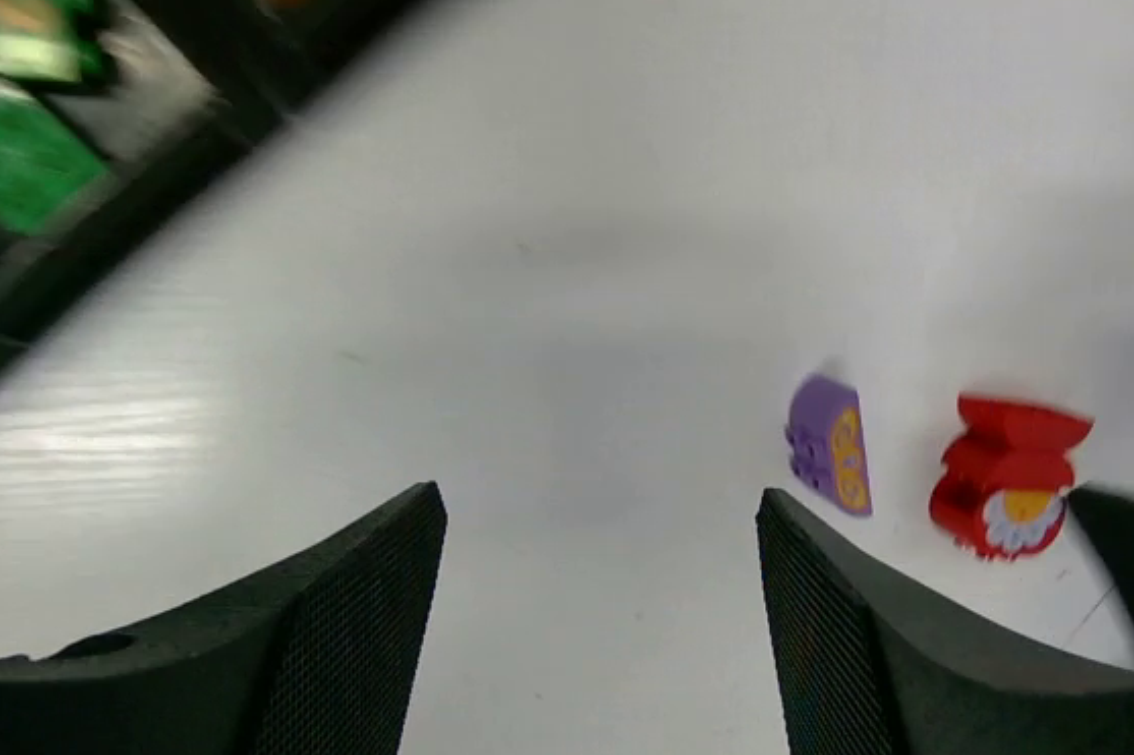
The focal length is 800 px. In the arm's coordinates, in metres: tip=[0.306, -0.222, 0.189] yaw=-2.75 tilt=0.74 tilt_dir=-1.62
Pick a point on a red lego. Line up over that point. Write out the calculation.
Red lego: pixel (1000, 495)
Going straight down, the gripper lands at: (450, 350)
Error right in the picture ~ 0.263 m
Error up in the picture ~ -0.081 m
Picture right, in the arm's axes = (cos(yaw), sin(yaw)) = (cos(-2.75), sin(-2.75)) = (-0.924, -0.382)
Picture up, in the arm's axes = (-sin(yaw), cos(yaw)) = (0.382, -0.924)
Move = error right * picture right + error up * picture up = 0.263 * (-0.924, -0.382) + (-0.081) * (0.382, -0.924) = (-0.274, -0.026) m
New position = tip + move = (0.306, -0.222) + (-0.274, -0.026) = (0.032, -0.248) m
Length of the move = sqrt((-0.274)**2 + (-0.026)**2) = 0.275 m
Lined up before the move (within 0.02 m)? 0.275 >= 0.02, so no
